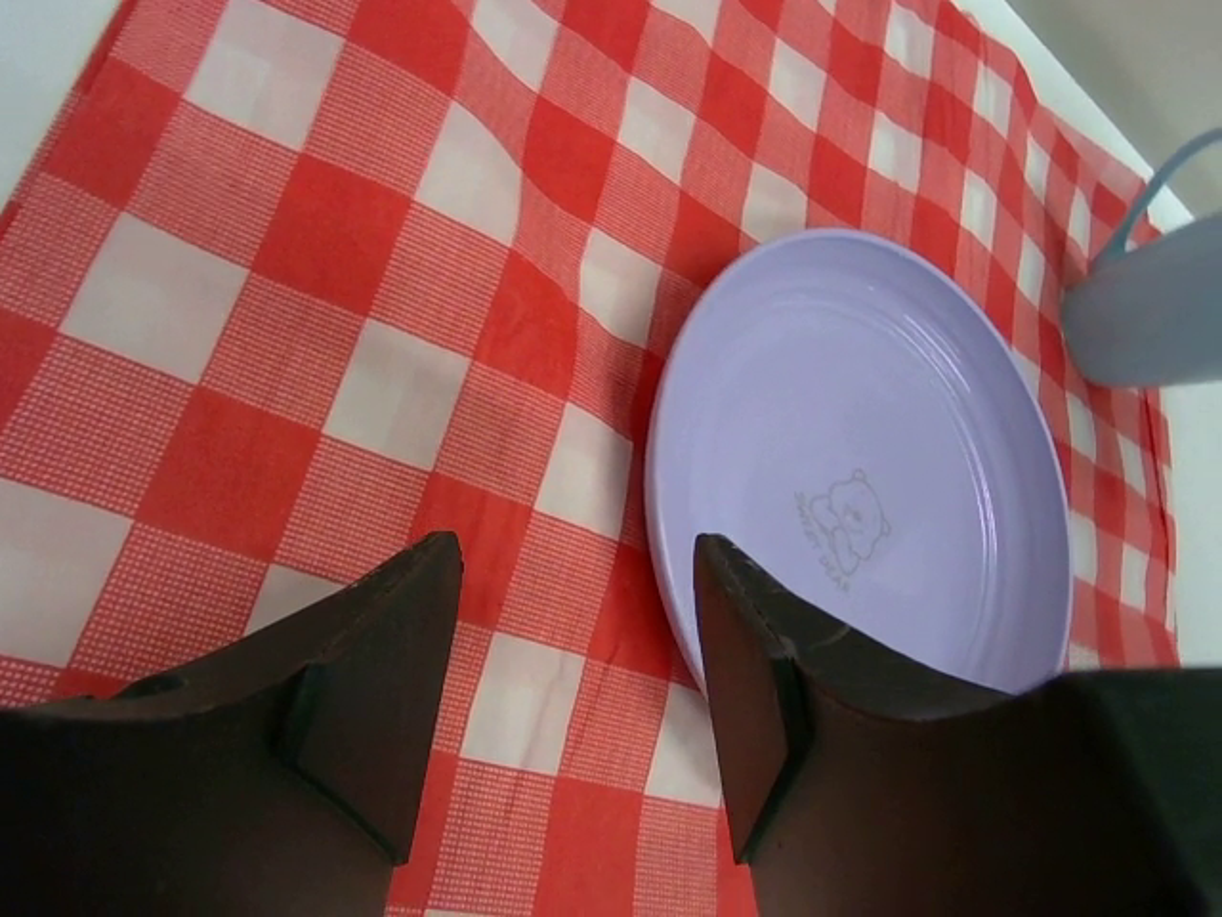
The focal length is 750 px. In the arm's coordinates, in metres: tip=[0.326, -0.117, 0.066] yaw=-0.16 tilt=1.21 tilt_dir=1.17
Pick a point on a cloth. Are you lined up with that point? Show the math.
Cloth: pixel (342, 285)
Where the gripper would land if lowered straight down: (485, 575)
Error right in the image ≈ -0.042 m
Error up in the image ≈ 0.070 m
Image right, in the arm's axes = (cos(yaw), sin(yaw)) = (cos(-0.16), sin(-0.16)) = (0.987, -0.159)
Image up, in the arm's axes = (-sin(yaw), cos(yaw)) = (0.159, 0.987)
Move = error right × image right + error up × image up = -0.042 × (0.987, -0.159) + 0.070 × (0.159, 0.987) = (-0.030, 0.076) m
New position = tip + move = (0.326, -0.117) + (-0.030, 0.076) = (0.296, -0.041) m
Distance to move = √((-0.030)² + 0.076²) = 0.082 m
Lined up (within 0.02 m)? 0.082 ≥ 0.02, so no
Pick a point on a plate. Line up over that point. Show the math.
Plate: pixel (862, 459)
Where the gripper would land if lowered straight down: (485, 575)
Error right in the image ≈ 0.146 m
Error up in the image ≈ 0.050 m
Image right, in the arm's axes = (cos(yaw), sin(yaw)) = (cos(-0.16), sin(-0.16)) = (0.987, -0.159)
Image up, in the arm's axes = (-sin(yaw), cos(yaw)) = (0.159, 0.987)
Move = error right × image right + error up × image up = 0.146 × (0.987, -0.159) + 0.050 × (0.159, 0.987) = (0.152, 0.026) m
New position = tip + move = (0.326, -0.117) + (0.152, 0.026) = (0.478, -0.091) m
Distance to move = √(0.152² + 0.026²) = 0.154 m
Lined up to begin with (within 0.02 m)? 0.154 ≥ 0.02, so no
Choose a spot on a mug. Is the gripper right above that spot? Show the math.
Mug: pixel (1146, 295)
Where the gripper would land if lowered straight down: (485, 575)
Error right in the image ≈ 0.320 m
Error up in the image ≈ 0.148 m
Image right, in the arm's axes = (cos(yaw), sin(yaw)) = (cos(-0.16), sin(-0.16)) = (0.987, -0.159)
Image up, in the arm's axes = (-sin(yaw), cos(yaw)) = (0.159, 0.987)
Move = error right × image right + error up × image up = 0.320 × (0.987, -0.159) + 0.148 × (0.159, 0.987) = (0.339, 0.095) m
New position = tip + move = (0.326, -0.117) + (0.339, 0.095) = (0.665, -0.022) m
Distance to move = √(0.339² + 0.095²) = 0.352 m
Lined up (within 0.02 m)? 0.352 ≥ 0.02, so no
